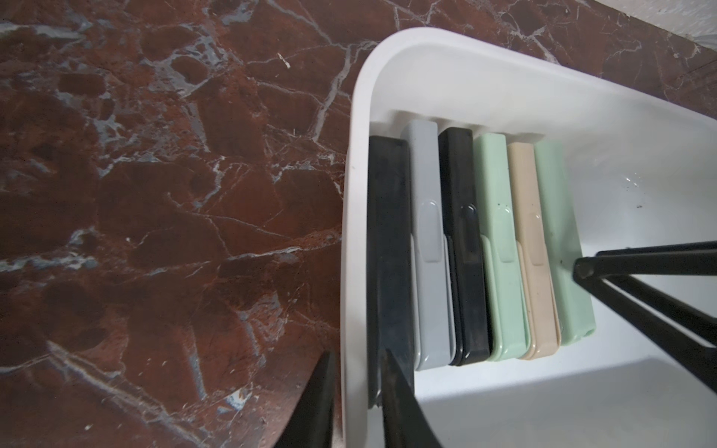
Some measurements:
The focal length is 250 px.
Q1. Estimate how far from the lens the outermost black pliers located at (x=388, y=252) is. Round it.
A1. Approximately 14 centimetres.

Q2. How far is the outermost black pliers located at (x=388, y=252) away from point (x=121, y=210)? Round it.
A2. Approximately 15 centimetres.

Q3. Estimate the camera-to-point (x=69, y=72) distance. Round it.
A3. Approximately 14 centimetres.

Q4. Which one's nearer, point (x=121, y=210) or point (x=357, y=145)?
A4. Point (x=357, y=145).

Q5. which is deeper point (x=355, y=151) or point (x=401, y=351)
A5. Point (x=401, y=351).

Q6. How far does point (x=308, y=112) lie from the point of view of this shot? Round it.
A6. Approximately 18 centimetres.

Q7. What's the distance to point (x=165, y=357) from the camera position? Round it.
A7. Approximately 13 centimetres.

